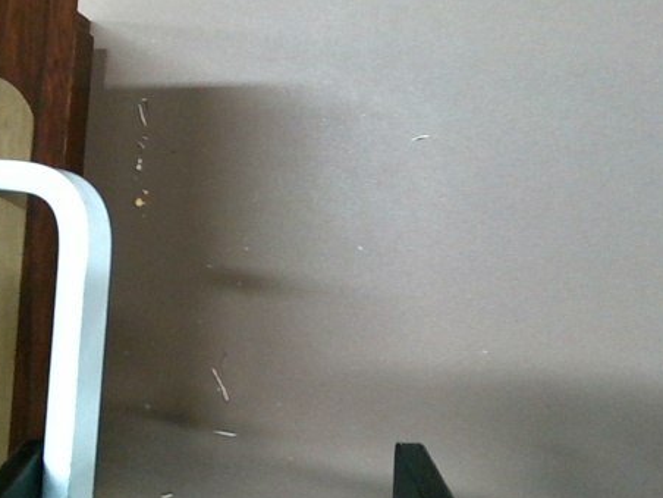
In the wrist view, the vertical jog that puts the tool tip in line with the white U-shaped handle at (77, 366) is 34 mm up.
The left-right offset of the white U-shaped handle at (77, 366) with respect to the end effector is 35 mm left.
